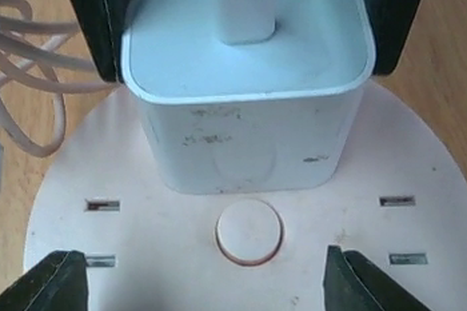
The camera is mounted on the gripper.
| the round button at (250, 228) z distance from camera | 0.11 m |
